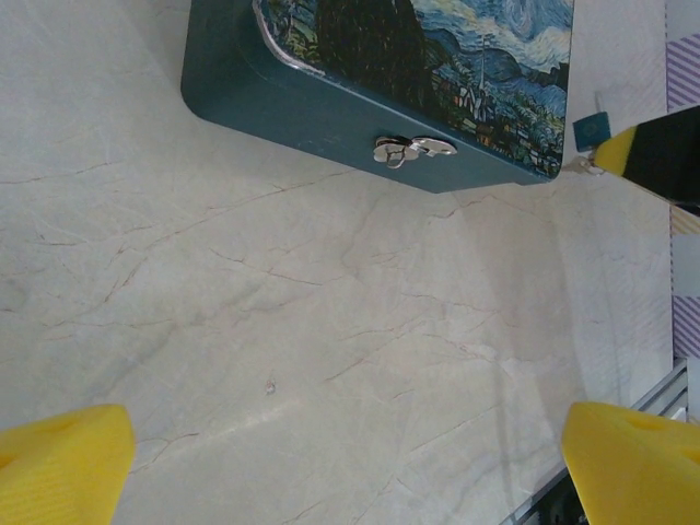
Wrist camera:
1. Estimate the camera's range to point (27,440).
From the viewpoint of this photo, point (27,440) is 0.073 metres away.
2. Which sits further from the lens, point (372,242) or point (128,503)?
Comparing point (128,503) with point (372,242), the object at greater depth is point (372,242).
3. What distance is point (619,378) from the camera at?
The range from the camera to point (619,378) is 0.460 metres.
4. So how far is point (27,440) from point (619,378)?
From point (27,440) to point (619,378) it is 0.532 metres.
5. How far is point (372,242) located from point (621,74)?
Between point (372,242) and point (621,74), the distance is 0.397 metres.
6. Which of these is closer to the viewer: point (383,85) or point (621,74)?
Between point (383,85) and point (621,74), the one that comes first in depth is point (383,85).
